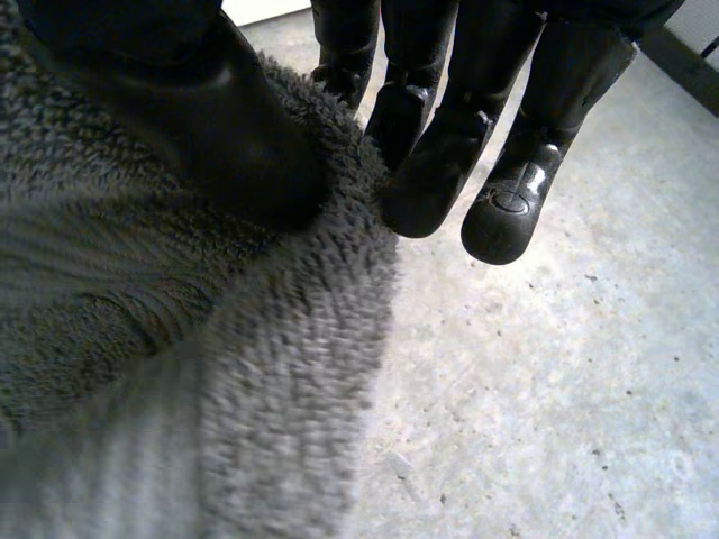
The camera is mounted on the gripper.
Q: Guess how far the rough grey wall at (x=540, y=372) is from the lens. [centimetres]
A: Depth: 72.6 centimetres.
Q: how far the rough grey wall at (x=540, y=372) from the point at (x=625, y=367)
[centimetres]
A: 16.8 centimetres or so.
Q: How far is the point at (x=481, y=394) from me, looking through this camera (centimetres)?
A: Roughly 68.8 centimetres from the viewpoint.
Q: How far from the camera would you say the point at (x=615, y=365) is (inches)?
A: The depth is 30.0 inches.
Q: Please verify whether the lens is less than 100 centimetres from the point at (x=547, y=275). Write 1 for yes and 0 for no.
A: 1
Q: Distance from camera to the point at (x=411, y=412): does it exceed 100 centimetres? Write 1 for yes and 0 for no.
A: 0
